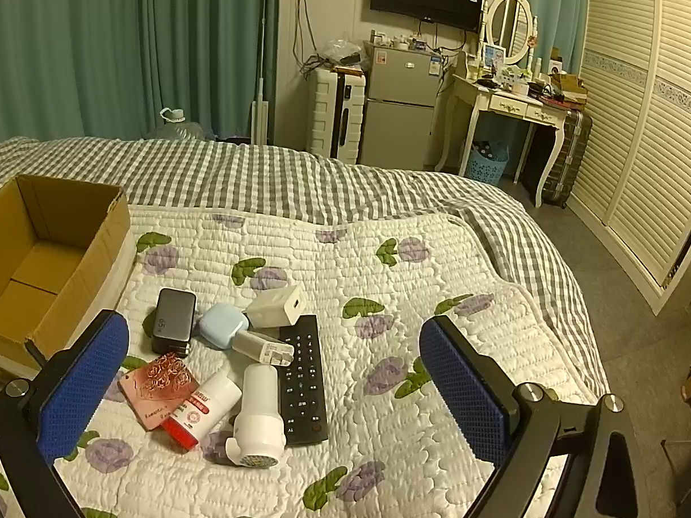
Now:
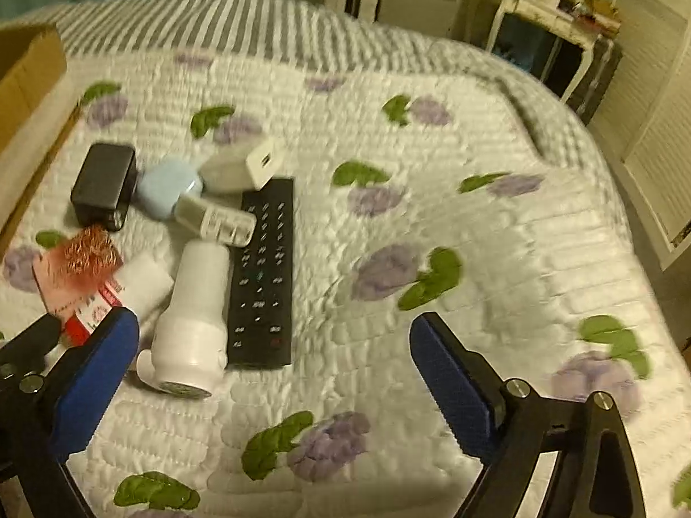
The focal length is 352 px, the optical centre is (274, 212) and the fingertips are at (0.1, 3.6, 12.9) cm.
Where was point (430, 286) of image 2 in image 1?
[415, 381]
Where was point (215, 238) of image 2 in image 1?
[269, 362]
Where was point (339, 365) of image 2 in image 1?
[360, 436]
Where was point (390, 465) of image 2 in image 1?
[400, 482]
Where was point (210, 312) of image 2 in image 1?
[271, 410]
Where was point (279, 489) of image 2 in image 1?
[334, 511]
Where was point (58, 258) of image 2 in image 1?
[142, 377]
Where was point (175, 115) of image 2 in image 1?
[218, 265]
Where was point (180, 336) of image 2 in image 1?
[254, 426]
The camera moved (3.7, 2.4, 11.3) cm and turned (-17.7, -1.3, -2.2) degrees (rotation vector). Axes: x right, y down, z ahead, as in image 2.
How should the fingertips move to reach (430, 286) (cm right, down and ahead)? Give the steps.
Match in image 1: (415, 381)
Lens distortion: too large to triangulate
Depth by eye ≈ 18.3 cm
Right of the camera ≈ 8.9 cm
Down from the camera ≈ 4.2 cm
Offset = (right, down, depth) - fingertips = (8.9, 4.2, 18.3) - (0.1, 3.6, 12.9) = (8.8, 0.6, 5.4) cm
Would closing now pinch that exact spot? no
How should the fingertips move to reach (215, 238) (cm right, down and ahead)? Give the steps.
Match in image 1: (269, 362)
Lens distortion: small
Corrected for the turn = (269, 362) rotated by (17.7, 1.3, 2.2) degrees = (274, 245)
Disparity in x = 274 - 215 = 59 px
Pixels from centre = 274 - 274 = 0 px
Depth = (focal length · move right - pixels from centre · move ahead) / disparity = (352 · 3.7 - 0 · 11.3) / 59 = (1302.4 - 0) / 59 = 1302.4 / 59 = 22.1 cm
Right of the camera = (x - centre x) · depth / focal length = (215 - 274) · 22.1 / 352 = -3.7 cm
Down from the camera = (y - centre y) · depth / focal length = (238 - 212) · 22.1 / 352 = 1.6 cm
Offset = (right, down, depth) - fingertips = (-3.7, 1.6, 22.1) - (0.1, 3.6, 12.9) = (-3.8, -2.0, 9.2) cm
Would closing now pinch that exact spot? no
